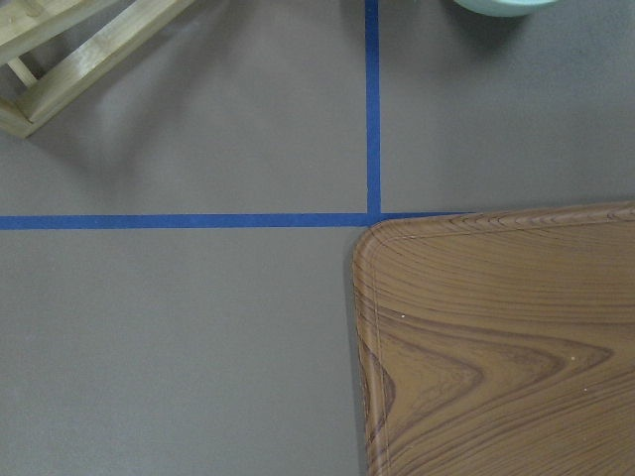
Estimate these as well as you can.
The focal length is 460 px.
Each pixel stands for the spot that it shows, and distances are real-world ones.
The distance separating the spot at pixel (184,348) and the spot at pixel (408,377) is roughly 0.164 metres.
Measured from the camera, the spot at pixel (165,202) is 0.340 metres away.
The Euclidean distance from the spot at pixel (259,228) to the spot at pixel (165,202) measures 0.072 metres.
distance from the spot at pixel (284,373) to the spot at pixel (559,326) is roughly 0.203 metres
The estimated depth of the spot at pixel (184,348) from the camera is 0.338 metres.
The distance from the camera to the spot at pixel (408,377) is 0.331 metres.
